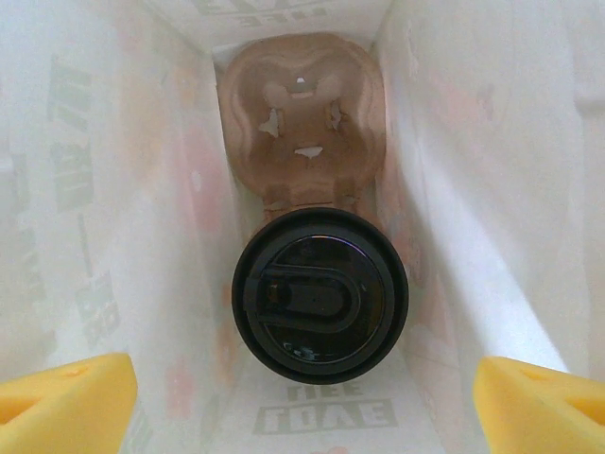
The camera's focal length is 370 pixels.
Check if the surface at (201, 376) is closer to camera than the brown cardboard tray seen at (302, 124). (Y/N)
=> Y
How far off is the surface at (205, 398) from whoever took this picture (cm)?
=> Approx. 19.0 cm
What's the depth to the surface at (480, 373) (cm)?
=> Approx. 9.1 cm
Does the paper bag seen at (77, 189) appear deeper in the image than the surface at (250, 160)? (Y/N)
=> N
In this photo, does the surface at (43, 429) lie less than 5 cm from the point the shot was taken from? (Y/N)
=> N
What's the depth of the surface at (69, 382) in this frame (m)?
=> Approx. 0.074 m
